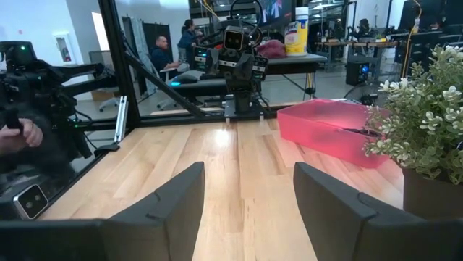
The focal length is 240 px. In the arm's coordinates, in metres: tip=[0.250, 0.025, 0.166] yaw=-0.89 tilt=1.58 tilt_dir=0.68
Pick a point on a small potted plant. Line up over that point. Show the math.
Small potted plant: pixel (420, 123)
Where the gripper would land: below the image
Error right in the image ≈ 0.185 m
Error up in the image ≈ 0.133 m
Image right, in the arm's axes = (cos(yaw), sin(yaw)) = (cos(-0.89), sin(-0.89)) = (0.629, -0.777)
Image up, in the arm's axes = (-sin(yaw), cos(yaw)) = (0.777, 0.629)
Move = error right · image right + error up · image up = 0.185 · (0.629, -0.777) + 0.133 · (0.777, 0.629) = (0.220, -0.060) m
Goal = tip + move = (0.250, 0.025) + (0.220, -0.060) = (0.470, -0.035) m
Distance to move = √(0.220² + (-0.060)²) = 0.228 m
Lined up already (within 0.02 m)? 0.228 ≥ 0.02, so no
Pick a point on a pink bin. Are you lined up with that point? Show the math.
Pink bin: pixel (323, 135)
Where the gripper would land: below the image
Error right in the image ≈ 0.178 m
Error up in the image ≈ 0.366 m
Image right, in the arm's axes = (cos(yaw), sin(yaw)) = (cos(-0.89), sin(-0.89)) = (0.629, -0.777)
Image up, in the arm's axes = (-sin(yaw), cos(yaw)) = (0.777, 0.629)
Move = error right · image right + error up · image up = 0.178 · (0.629, -0.777) + 0.366 · (0.777, 0.629) = (0.396, 0.092) m
Goal = tip + move = (0.250, 0.025) + (0.396, 0.092) = (0.646, 0.117) m
Distance to move = √(0.396² + 0.092²) = 0.407 m
Lined up (within 0.02 m)? 0.407 ≥ 0.02, so no
